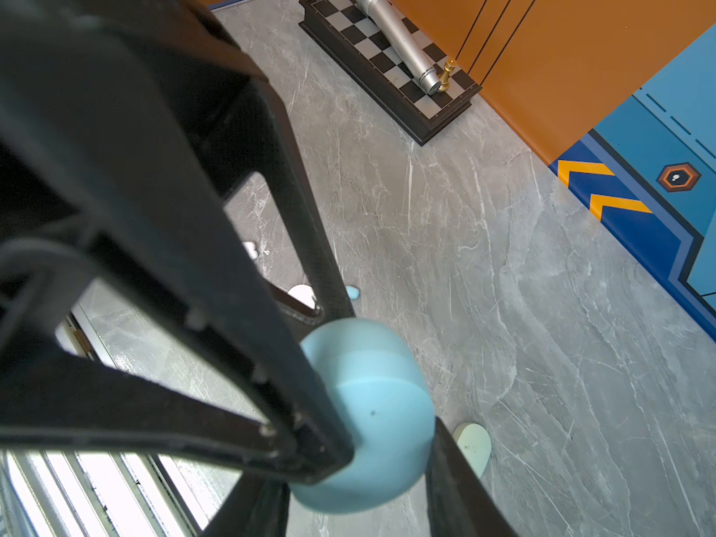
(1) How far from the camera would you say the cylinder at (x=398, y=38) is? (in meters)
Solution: Around 0.495 meters
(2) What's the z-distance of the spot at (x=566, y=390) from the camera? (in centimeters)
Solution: Around 42.4 centimeters
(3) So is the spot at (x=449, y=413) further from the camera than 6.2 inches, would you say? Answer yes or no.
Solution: Yes
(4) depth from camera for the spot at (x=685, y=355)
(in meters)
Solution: Around 0.488 meters
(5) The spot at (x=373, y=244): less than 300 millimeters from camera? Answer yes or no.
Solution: No
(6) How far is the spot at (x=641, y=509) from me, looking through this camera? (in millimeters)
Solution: Around 393 millimeters
